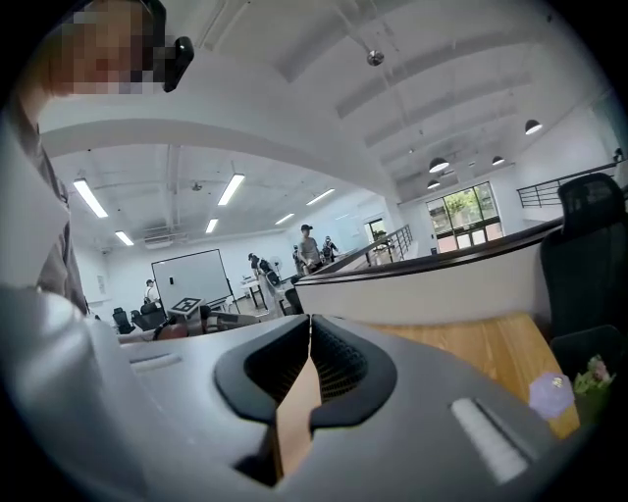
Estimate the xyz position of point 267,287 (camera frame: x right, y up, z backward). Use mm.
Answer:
(-1194, -1089, -3722)

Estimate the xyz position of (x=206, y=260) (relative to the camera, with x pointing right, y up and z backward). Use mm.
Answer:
(-1969, -260, -2403)

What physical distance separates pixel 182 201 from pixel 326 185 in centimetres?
498.2

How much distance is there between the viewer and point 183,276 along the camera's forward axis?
2072mm

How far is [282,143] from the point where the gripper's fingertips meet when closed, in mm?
1473

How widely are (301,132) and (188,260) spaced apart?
8.876ft

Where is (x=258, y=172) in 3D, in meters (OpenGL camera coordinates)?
(-1.520, 2.079, -3.768)

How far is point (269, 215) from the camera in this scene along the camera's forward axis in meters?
6.480

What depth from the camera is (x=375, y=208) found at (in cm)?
499.1

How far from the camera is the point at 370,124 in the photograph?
2884 mm

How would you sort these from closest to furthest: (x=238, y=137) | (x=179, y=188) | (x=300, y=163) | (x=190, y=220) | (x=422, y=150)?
(x=238, y=137) < (x=300, y=163) < (x=179, y=188) < (x=422, y=150) < (x=190, y=220)

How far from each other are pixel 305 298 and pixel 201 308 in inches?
32.83

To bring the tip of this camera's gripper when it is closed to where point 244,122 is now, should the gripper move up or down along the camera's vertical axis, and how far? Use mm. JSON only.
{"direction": "up", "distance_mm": 1032}

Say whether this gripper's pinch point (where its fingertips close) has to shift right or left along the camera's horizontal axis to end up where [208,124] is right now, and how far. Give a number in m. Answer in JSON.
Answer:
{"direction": "left", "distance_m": 0.678}

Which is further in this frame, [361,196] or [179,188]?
[361,196]

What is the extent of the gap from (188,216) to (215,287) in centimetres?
371.9

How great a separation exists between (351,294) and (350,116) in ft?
11.891

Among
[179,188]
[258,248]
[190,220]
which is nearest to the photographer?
[179,188]

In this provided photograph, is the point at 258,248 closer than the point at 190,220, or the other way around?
the point at 190,220

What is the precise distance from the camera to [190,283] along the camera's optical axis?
2139 millimetres

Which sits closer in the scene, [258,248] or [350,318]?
[350,318]

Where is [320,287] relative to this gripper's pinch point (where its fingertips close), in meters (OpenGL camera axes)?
(0.053, -0.207, -0.802)

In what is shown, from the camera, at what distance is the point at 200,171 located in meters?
2.762

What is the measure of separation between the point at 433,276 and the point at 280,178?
16.100ft

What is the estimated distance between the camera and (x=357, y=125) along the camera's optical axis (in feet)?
9.410

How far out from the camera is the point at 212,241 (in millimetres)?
5432

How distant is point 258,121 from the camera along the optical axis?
101.3 cm
